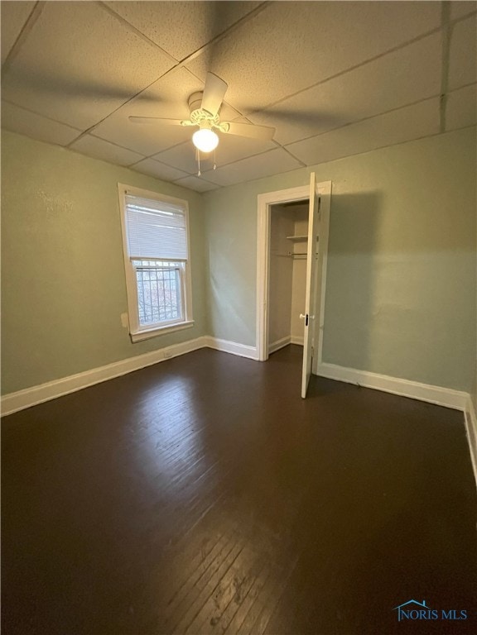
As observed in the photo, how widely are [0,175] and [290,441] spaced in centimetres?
326

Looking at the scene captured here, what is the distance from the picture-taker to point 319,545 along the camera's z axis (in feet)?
3.95

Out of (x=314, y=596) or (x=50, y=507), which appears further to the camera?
(x=50, y=507)

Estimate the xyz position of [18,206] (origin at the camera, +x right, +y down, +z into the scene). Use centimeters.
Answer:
(-196, -99, 217)

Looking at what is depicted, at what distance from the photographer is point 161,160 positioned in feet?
8.71

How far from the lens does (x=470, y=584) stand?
1.05 metres

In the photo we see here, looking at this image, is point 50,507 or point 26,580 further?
point 50,507

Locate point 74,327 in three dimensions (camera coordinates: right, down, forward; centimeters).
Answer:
(-178, 10, 265)

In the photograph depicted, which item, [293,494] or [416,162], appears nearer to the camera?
[293,494]

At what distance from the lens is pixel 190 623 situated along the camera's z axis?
933 mm

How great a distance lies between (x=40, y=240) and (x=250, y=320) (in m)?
2.58

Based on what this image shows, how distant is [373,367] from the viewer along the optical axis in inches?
107

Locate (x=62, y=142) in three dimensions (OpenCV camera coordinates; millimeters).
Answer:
(-1650, -1642, 2283)

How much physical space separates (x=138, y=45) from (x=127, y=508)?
2496mm

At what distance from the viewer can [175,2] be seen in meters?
1.05

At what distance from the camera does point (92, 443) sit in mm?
1893

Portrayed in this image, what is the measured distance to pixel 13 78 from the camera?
57.8 inches

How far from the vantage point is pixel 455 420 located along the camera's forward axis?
2.16 meters

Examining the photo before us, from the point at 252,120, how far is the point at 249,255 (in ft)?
5.55

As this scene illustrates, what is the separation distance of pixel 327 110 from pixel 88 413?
3212 mm

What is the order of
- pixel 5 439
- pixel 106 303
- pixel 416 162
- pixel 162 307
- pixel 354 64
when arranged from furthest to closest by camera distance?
1. pixel 162 307
2. pixel 106 303
3. pixel 416 162
4. pixel 5 439
5. pixel 354 64

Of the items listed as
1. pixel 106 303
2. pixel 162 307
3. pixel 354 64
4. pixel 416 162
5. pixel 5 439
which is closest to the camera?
pixel 354 64

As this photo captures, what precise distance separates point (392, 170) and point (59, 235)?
3348mm
